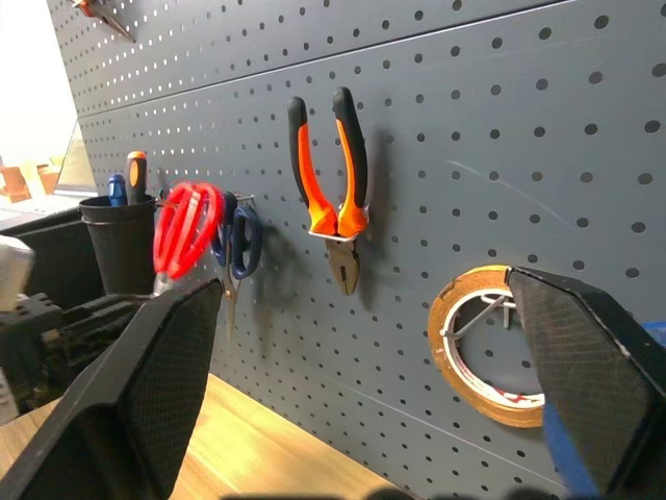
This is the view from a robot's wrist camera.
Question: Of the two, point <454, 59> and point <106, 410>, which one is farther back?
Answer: Point <454, 59>

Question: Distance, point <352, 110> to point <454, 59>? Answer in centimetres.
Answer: 6.5 cm

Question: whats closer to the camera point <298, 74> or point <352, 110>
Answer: Point <352, 110>

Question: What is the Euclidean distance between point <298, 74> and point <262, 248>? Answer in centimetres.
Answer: 17.0 cm

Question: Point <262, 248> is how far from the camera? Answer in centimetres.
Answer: 40.9 cm

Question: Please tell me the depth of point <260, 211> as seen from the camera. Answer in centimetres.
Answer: 39.9 cm

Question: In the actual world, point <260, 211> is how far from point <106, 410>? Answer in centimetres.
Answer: 34.6 cm

